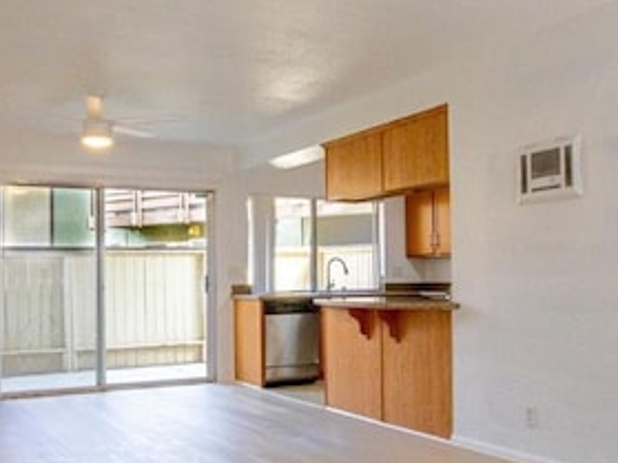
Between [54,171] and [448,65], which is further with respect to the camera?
[54,171]

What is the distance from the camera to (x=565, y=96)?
3.88m

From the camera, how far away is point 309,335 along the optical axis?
7.25 meters

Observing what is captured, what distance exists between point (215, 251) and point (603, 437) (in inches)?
175

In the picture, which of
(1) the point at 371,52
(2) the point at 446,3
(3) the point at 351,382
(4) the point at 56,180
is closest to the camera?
(2) the point at 446,3

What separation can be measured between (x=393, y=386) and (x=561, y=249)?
173cm

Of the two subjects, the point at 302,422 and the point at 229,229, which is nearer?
the point at 302,422

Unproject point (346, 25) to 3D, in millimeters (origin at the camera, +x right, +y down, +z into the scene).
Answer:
(189, -1102, 3905)

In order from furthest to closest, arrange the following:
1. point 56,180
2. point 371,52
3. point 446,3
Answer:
1. point 56,180
2. point 371,52
3. point 446,3

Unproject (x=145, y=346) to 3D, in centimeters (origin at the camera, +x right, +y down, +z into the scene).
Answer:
(-177, 124, 739)

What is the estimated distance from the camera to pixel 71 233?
264 inches

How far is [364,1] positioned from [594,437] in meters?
2.45

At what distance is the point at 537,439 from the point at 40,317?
4709mm

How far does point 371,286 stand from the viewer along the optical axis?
789 centimetres

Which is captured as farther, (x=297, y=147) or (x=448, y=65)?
(x=297, y=147)

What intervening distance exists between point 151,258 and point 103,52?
3.49m

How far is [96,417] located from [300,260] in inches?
135

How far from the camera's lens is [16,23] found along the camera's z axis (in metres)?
3.61

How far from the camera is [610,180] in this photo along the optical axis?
3.65 metres

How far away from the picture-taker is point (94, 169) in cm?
650

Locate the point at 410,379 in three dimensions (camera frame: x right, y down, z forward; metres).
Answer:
(0.69, 1.03, 4.88)

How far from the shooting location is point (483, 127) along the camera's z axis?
4.36 m

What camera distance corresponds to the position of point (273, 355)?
697 cm
